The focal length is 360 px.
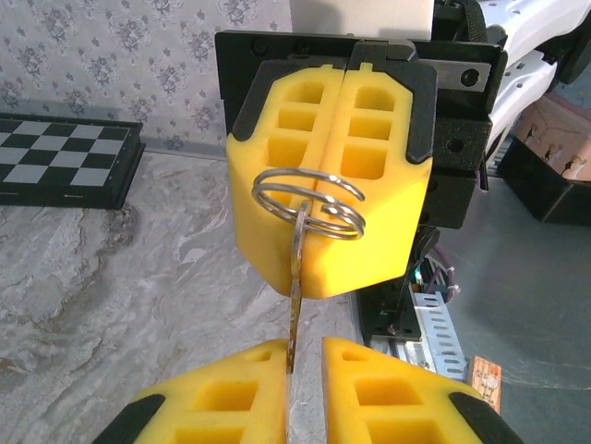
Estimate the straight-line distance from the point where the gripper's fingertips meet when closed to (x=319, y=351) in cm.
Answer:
32.1

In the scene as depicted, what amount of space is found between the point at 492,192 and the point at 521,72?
0.358m

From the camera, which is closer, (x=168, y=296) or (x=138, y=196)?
(x=168, y=296)

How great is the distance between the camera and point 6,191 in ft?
1.541

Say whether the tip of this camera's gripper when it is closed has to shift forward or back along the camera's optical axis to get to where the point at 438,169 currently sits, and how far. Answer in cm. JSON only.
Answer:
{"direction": "forward", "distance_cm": 4.5}

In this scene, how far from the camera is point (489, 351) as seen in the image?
425 mm

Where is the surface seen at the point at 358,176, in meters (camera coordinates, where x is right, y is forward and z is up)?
(0.014, 0.089, 0.011)

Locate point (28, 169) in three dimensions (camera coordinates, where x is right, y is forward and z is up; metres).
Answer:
(-0.369, 0.486, 0.072)

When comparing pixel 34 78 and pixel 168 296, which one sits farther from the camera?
pixel 34 78

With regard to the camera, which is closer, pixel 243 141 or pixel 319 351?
pixel 243 141

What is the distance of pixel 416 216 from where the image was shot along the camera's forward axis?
87 mm

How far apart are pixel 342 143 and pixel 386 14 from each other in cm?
7.3

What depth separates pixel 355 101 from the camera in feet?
0.316

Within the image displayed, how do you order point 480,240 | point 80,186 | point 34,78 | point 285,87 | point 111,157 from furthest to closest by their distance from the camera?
point 34,78
point 480,240
point 111,157
point 80,186
point 285,87

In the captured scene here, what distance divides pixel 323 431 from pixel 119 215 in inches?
15.06

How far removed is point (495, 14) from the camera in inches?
10.51

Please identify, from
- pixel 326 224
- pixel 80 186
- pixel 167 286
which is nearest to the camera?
pixel 326 224

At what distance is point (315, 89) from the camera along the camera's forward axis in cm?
10.2

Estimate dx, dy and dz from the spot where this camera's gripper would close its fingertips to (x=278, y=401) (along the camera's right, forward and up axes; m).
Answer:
(-0.005, -0.031, 0.004)

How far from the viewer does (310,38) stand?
0.121m

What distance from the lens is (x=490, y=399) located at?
0.367 m

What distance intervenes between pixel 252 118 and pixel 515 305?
0.513 m

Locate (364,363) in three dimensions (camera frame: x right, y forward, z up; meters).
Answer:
(0.013, 0.075, -0.029)

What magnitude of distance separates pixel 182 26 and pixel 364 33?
0.552 m

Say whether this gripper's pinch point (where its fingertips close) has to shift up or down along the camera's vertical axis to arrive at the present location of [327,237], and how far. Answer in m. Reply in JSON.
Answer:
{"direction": "up", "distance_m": 0.032}

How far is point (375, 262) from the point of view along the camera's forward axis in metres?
0.086

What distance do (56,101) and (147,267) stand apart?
435 mm
